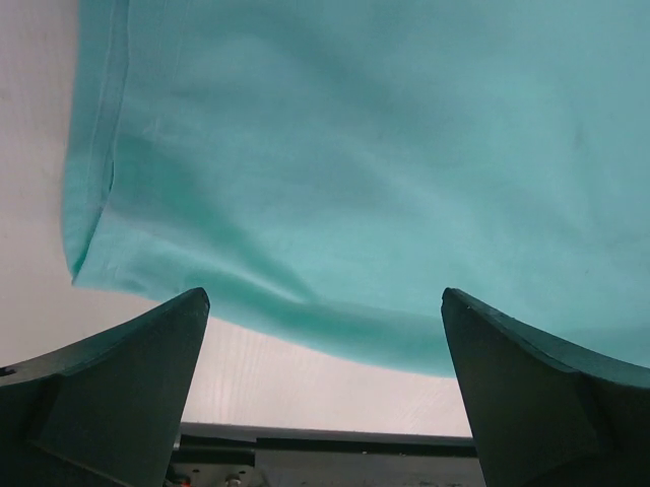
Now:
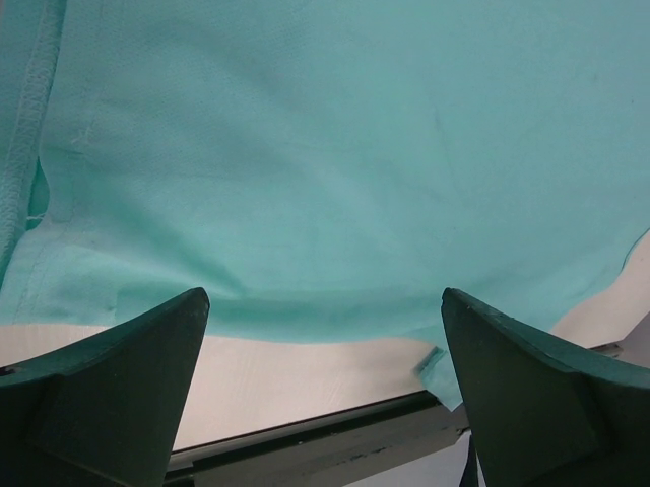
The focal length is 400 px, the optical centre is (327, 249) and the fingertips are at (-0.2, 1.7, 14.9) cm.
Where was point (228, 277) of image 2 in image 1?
[295, 281]
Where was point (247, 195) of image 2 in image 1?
[323, 201]
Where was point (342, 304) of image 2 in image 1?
[423, 331]
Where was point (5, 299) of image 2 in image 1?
[89, 266]
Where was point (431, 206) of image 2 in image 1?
[556, 240]
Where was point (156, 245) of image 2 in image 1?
[223, 239]
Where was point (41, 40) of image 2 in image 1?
[114, 33]
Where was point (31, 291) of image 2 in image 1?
[112, 263]
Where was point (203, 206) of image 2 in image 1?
[273, 208]
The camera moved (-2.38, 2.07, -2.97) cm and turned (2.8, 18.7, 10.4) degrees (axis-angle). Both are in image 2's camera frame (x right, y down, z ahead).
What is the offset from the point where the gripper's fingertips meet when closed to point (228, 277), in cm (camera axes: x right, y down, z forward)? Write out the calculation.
Same point in image 1: (295, 281)
Lens distortion: small
Without the rotation = (295, 281) rotated by (-2.8, -18.7, -10.4) degrees = (164, 323)
Shift in x = 164 - 228 = -64 px
Pixels from centre = 164 - 327 = -163 px
Depth = (focal length * move right - pixels from centre * move ahead) / shift = (400 * (-2.38) - (-163) * (-2.97)) / (-64) = (-952 - 484.11) / (-64) = -1436.11 / (-64) = 22.4 cm
Right of the camera = (x - centre x) * depth / focal length = (228 - 327) * 22.4 / 400 = -5.5 cm
Down from the camera = (y - centre y) * depth / focal length = (277 - 249) * 22.4 / 400 = 1.6 cm
Offset = (right, down, depth) - fingertips = (-5.5, 1.6, 22.4) - (-0.2, 1.7, 14.9) = (-5.3, -0.1, 7.5) cm
Would closing now pinch that exact spot? no
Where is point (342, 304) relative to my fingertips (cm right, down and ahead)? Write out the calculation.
Same point in image 1: (423, 331)
Lens distortion: small
Without the rotation = (423, 331) rotated by (-2.8, -18.7, -10.4) degrees = (306, 342)
Shift in y = 342 - 304 = 38 px
Pixels from centre = 342 - 249 = 93 px
Depth = (focal length * move down - pixels from centre * move ahead) / shift = (400 * 2.07 - 93 * (-2.97)) / 38 = (828 - (-276.21)) / 38 = 1104.21 / 38 = 29.1 cm
Right of the camera = (x - centre x) * depth / focal length = (342 - 327) * 29.1 / 400 = 1.1 cm
Down from the camera = (y - centre y) * depth / focal length = (304 - 249) * 29.1 / 400 = 4.0 cm
Offset = (right, down, depth) - fingertips = (1.1, 4.0, 29.1) - (-0.2, 1.7, 14.9) = (1.3, 2.3, 14.2) cm
Would closing now pinch that exact spot? no
